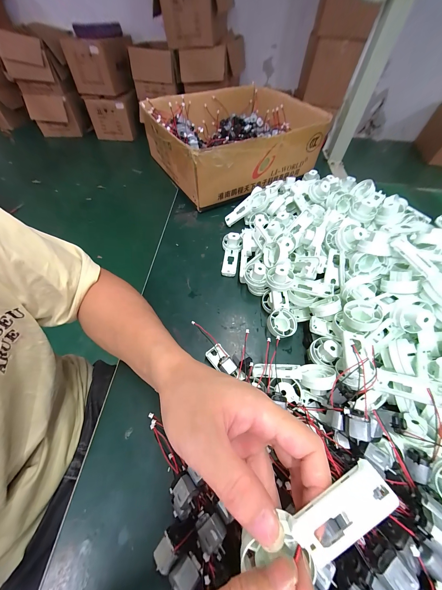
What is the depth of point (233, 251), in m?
0.374
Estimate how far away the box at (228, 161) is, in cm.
55.0
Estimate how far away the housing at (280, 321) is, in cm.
30.6
